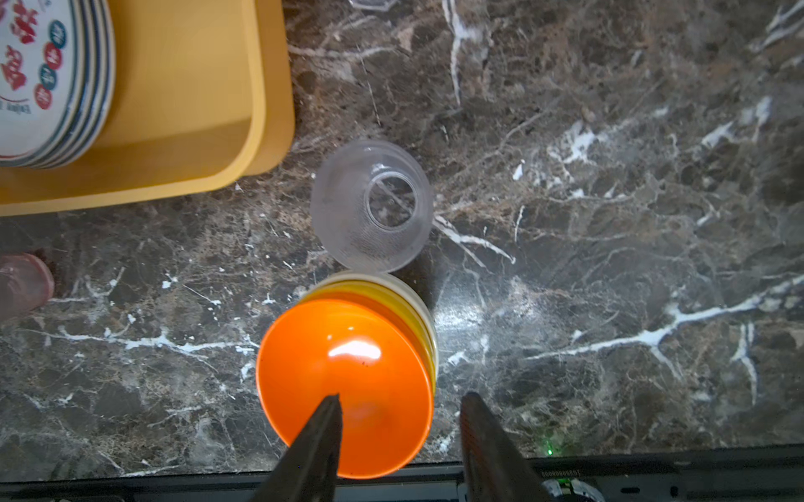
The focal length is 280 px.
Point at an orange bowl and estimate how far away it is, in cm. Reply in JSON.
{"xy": [333, 347], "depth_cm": 18.6}
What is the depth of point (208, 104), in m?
0.241
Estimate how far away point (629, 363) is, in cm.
24.1
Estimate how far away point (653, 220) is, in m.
0.217
